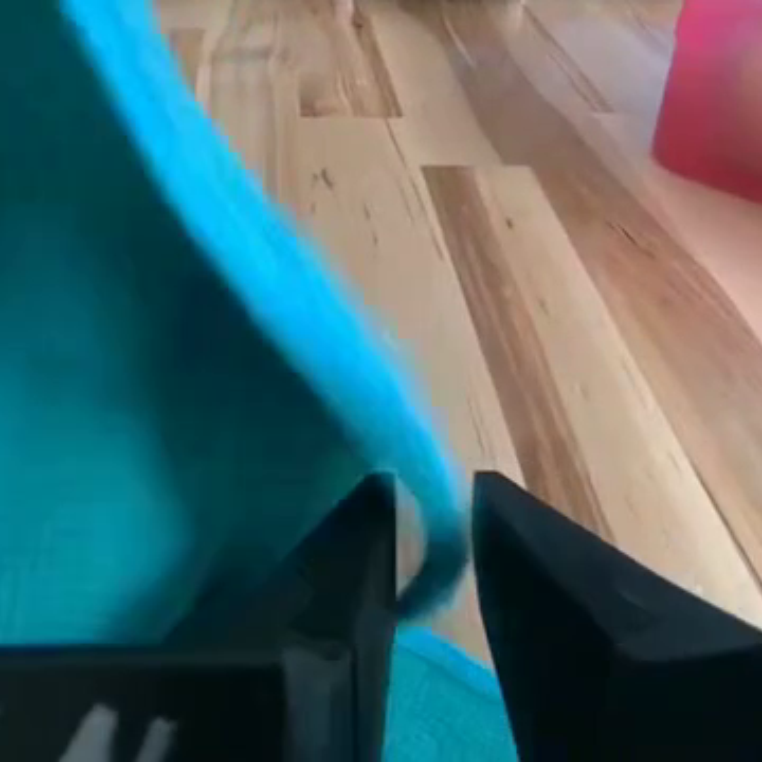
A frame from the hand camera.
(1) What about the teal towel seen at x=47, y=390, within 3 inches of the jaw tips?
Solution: Nope
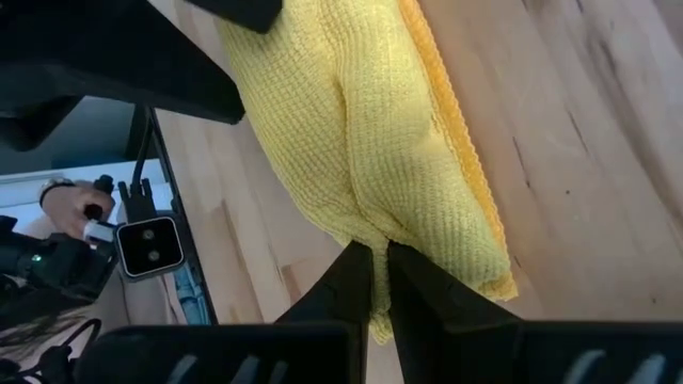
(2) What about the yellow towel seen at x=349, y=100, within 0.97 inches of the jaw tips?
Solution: Nope
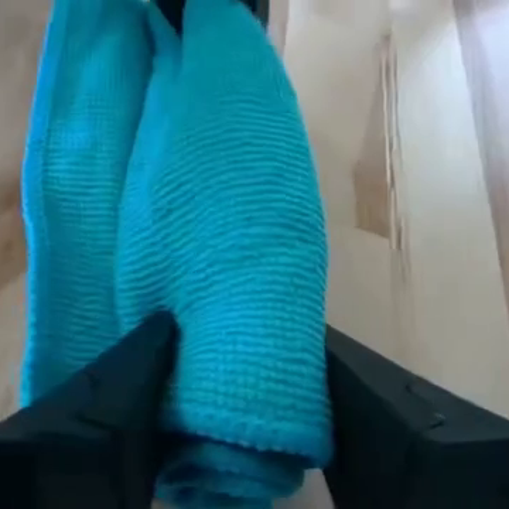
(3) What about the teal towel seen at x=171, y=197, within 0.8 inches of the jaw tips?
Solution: Nope
